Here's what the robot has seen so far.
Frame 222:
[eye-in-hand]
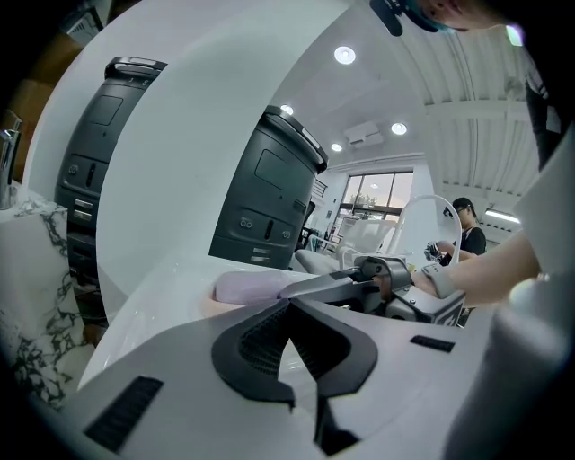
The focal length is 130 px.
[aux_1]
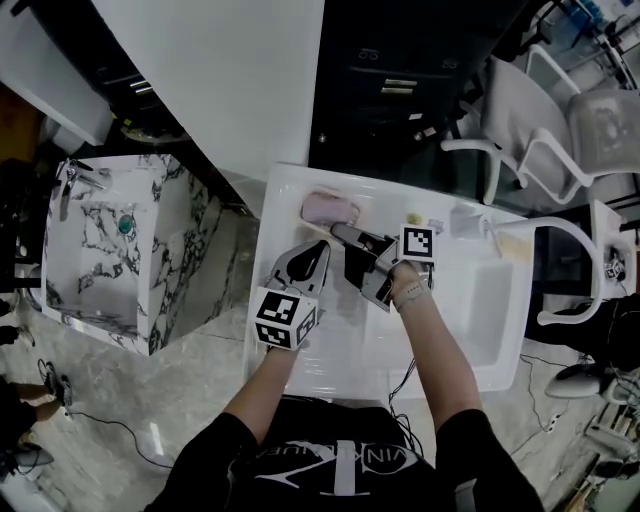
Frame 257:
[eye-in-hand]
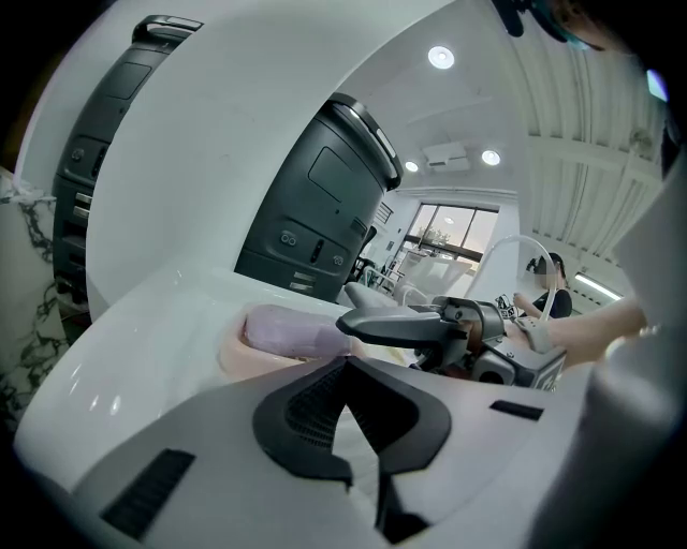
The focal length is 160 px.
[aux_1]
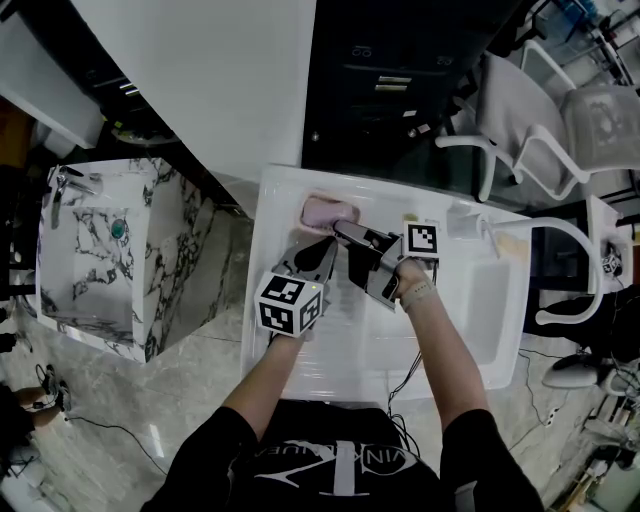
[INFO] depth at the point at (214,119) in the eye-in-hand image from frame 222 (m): 0.157
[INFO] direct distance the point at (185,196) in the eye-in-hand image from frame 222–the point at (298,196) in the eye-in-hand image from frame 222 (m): 0.568
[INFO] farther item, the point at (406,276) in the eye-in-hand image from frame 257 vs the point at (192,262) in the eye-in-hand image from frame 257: point at (406,276) in the eye-in-hand image from frame 257
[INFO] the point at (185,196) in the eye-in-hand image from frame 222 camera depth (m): 0.168
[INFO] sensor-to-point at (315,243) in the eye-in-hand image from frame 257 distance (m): 0.548
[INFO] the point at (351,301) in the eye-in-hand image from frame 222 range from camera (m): 0.126
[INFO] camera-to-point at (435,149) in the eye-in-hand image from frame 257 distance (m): 4.027
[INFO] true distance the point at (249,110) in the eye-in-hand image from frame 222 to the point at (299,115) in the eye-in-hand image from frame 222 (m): 6.314
